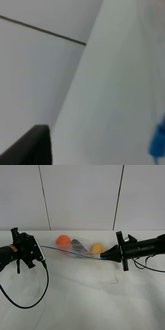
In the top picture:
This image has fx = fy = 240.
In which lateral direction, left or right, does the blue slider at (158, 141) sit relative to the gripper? right
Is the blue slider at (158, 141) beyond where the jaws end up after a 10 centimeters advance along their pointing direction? no
